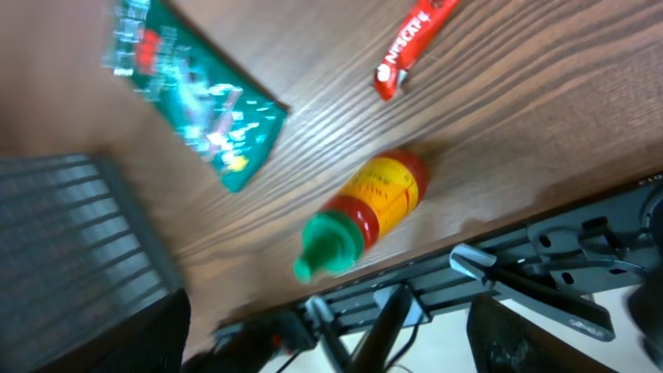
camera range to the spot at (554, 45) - 24.4 centimetres
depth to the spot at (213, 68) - 39.1 centimetres
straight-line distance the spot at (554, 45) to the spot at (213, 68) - 33.5 centimetres
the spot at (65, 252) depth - 48.8 centimetres
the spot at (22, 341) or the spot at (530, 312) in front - The spot at (530, 312)
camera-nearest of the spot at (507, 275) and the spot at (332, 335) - The spot at (507, 275)
